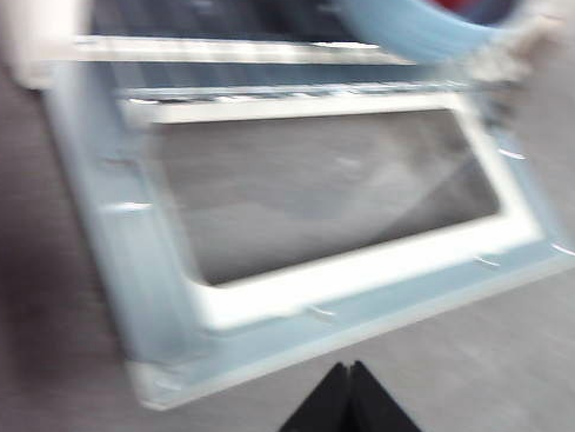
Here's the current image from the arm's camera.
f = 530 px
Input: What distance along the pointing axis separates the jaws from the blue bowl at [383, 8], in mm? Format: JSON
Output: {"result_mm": 236}
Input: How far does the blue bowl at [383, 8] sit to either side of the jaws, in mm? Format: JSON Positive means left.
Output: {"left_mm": -19}
